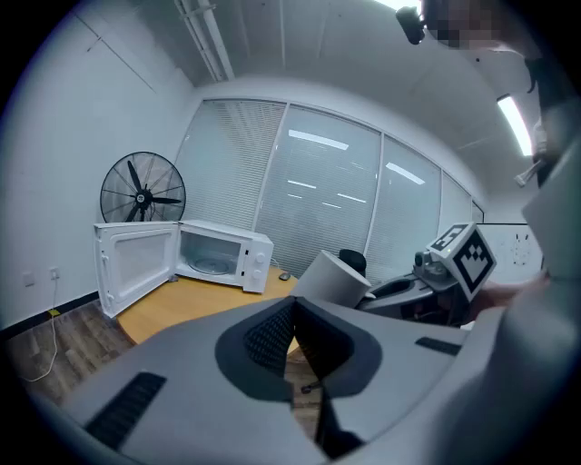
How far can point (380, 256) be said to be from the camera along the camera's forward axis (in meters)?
1.26

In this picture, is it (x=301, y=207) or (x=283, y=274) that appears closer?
(x=283, y=274)

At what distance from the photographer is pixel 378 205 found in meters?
1.23

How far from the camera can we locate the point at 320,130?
1186 millimetres

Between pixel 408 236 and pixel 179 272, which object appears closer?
pixel 179 272

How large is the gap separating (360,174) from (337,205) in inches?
16.30

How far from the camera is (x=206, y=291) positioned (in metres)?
0.50

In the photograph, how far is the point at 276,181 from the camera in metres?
1.20

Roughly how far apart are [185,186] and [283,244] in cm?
117.5

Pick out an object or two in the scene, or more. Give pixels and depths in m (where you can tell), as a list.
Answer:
- cup (329,280): 0.142 m
- microwave (223,254)

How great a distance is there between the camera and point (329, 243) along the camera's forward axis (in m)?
1.24

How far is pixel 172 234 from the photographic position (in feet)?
1.49

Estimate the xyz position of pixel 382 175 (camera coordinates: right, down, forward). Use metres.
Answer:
(0.942, -0.587, 1.222)

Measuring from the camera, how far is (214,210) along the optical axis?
3.897 feet

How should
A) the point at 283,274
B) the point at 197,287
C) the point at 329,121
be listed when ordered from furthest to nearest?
1. the point at 329,121
2. the point at 283,274
3. the point at 197,287

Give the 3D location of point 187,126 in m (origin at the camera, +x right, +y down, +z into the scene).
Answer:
(-1.206, -1.214, 1.114)

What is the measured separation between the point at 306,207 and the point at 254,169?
0.60 metres

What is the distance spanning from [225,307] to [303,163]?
1237 mm
